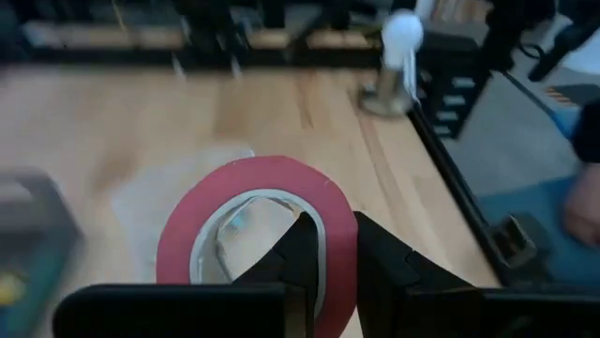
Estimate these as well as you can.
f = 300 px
How far is it from the red-pink roll at column 339, row 246 over to the surface at column 292, row 262?
[a] 1.0 inches [b] 0.6 inches
a
Next, the distance between the surface at column 300, row 175 and the surface at column 187, row 249.
[a] 0.4 inches [b] 0.8 inches [c] 1.6 inches [d] 3.1 inches
c
Please compute the straight-line distance between the surface at column 520, row 93 and the surface at column 521, row 19.
[a] 45.6 inches [b] 80.2 inches [c] 25.9 inches
b
Could you estimate how far the surface at column 300, row 175 is from the camera?
[a] 6.9 inches [b] 1.9 inches [c] 3.6 inches
c
Please estimate how far the surface at column 539, row 114 lies from the surface at column 357, row 284.
[a] 26.2 inches [b] 199.1 inches [c] 51.4 inches [d] 101.2 inches
d
